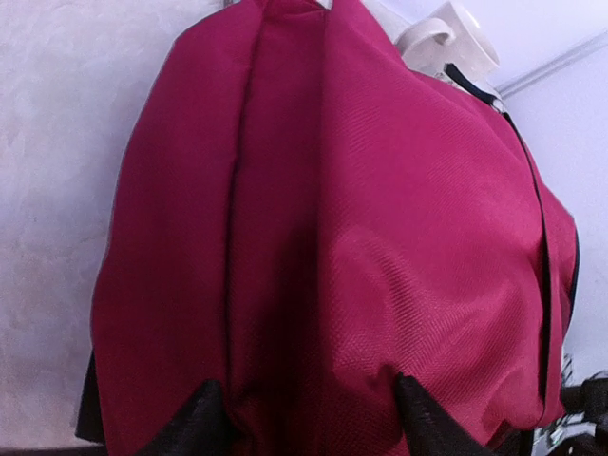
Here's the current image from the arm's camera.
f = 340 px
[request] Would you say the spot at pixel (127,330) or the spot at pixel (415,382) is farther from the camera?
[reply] the spot at pixel (127,330)
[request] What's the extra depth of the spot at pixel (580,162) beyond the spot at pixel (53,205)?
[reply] 0.47 m
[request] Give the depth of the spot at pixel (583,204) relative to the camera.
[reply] 0.62 m
